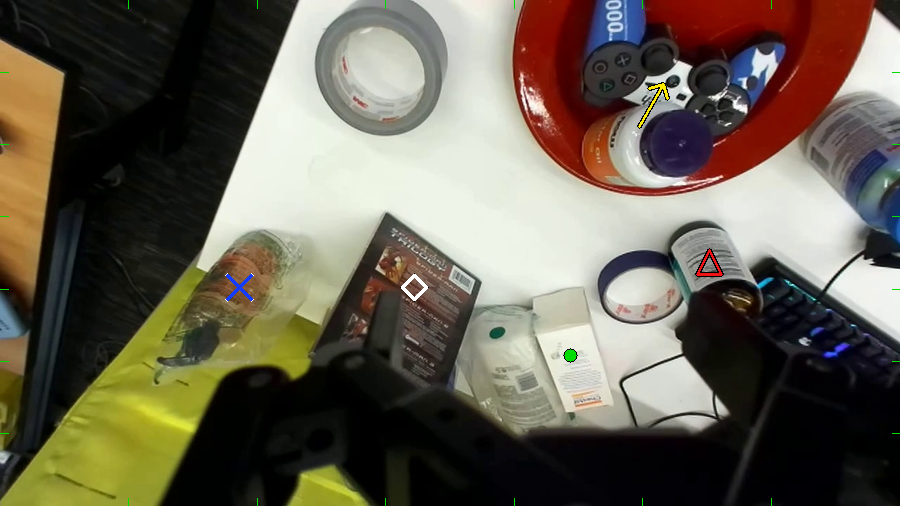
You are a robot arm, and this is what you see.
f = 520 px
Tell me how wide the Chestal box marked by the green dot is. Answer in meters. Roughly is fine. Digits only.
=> 0.06
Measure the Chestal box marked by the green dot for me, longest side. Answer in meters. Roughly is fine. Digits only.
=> 0.15
